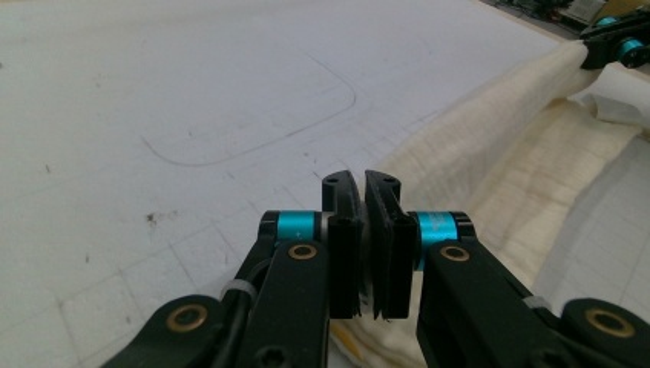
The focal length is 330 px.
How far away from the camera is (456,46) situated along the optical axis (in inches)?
13.34

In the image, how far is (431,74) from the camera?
286 mm

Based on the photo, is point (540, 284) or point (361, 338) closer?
point (361, 338)

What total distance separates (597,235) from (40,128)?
0.305 m

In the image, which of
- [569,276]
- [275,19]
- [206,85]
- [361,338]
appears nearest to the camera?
[361,338]

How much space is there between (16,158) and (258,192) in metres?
0.113

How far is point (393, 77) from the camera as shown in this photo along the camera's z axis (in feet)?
0.887

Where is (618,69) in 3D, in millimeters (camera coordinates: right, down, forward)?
(334, -130, 376)

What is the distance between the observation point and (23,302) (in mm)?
115

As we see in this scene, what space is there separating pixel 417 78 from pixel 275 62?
117 mm

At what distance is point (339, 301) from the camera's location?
0.082 metres

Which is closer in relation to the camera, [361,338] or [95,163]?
[361,338]

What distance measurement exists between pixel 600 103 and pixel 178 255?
332 millimetres

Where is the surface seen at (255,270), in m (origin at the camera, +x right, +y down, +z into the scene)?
(-0.015, 0.019, 0.073)

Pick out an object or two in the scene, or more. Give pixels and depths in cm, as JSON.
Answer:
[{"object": "cloth", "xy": [520, 154], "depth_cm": 21.8}]

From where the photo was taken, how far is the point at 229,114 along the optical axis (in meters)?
0.203

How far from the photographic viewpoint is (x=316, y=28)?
0.310 meters

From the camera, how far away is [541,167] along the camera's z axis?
0.212 metres
